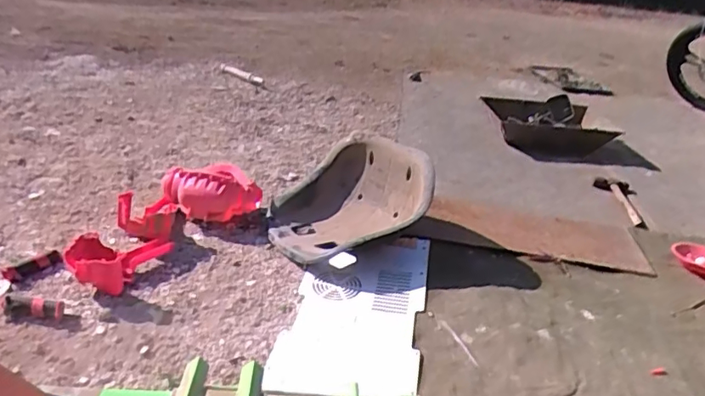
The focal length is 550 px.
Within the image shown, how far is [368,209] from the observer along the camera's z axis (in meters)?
1.492

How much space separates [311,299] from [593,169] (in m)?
1.107

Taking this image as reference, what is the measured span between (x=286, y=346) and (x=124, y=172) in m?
1.004

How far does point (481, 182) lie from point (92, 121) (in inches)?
64.25

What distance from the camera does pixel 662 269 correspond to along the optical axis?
140.1cm

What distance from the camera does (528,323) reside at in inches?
47.09

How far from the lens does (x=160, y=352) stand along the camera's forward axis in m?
1.086

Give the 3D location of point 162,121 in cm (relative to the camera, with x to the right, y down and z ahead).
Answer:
(-78.7, -31.5, 227.1)

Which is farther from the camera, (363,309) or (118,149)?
(118,149)

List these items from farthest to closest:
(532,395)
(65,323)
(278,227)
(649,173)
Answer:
(649,173), (278,227), (65,323), (532,395)

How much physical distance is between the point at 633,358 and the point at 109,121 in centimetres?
209.0

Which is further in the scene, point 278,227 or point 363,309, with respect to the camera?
point 278,227

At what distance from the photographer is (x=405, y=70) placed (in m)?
2.414

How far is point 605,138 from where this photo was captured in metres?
1.981

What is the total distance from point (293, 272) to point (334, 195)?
0.299m

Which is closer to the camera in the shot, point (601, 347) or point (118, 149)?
point (601, 347)

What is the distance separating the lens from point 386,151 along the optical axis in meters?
1.518

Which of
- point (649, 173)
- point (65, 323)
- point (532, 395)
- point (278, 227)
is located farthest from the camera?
point (649, 173)

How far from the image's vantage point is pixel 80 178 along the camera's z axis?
1726 millimetres

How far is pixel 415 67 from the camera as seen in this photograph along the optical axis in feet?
8.125

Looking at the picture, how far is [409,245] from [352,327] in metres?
0.326

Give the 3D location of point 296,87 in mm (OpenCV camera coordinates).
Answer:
(-244, -476, 2371)

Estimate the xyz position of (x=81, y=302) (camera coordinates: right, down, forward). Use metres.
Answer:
(-0.584, 0.227, 1.184)
